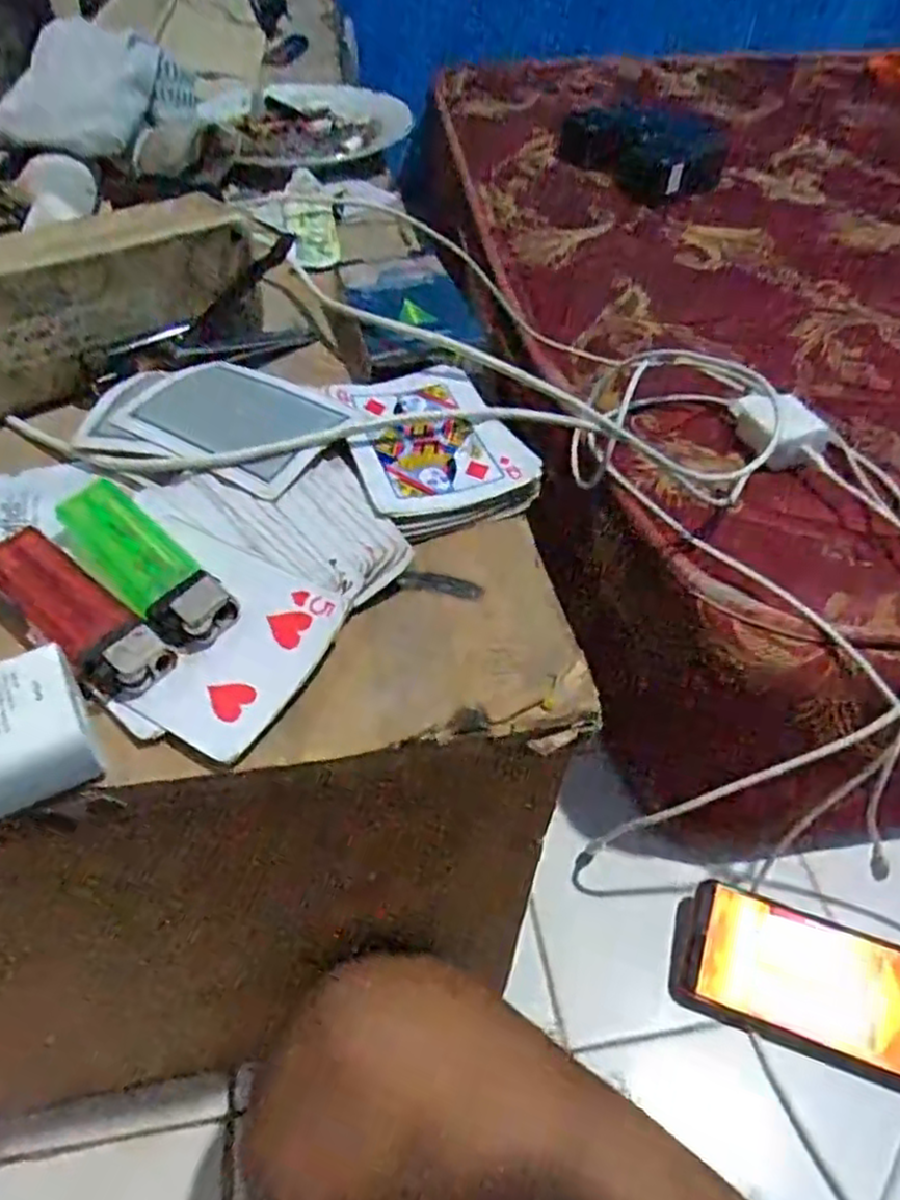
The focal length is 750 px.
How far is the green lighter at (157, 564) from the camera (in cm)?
24.8
